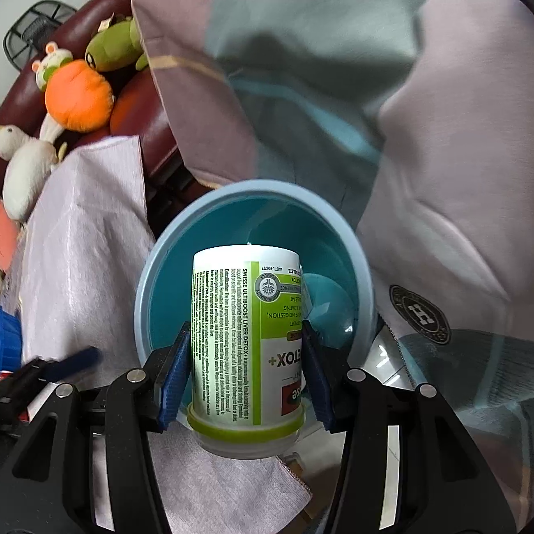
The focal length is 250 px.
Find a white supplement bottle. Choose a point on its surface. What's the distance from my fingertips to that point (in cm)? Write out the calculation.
Where the fingertips would meet: pixel (249, 334), depth: about 12.9 cm
White supplement bottle: pixel (245, 341), depth: about 8.9 cm
Forward = object depth - fingertip depth = 8.9 - 12.9 = -4.0 cm
Right of the fingertips: about -0.2 cm
Down from the fingertips: about -0.8 cm
Total distance = sqrt(forward^2 + right^2 + down^2) = sqrt((-4.0)^2 + (-0.2)^2 + (-0.8)^2) = 4.1 cm
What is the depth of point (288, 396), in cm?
9.0
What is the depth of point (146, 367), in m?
0.08
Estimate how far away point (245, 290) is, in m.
0.09
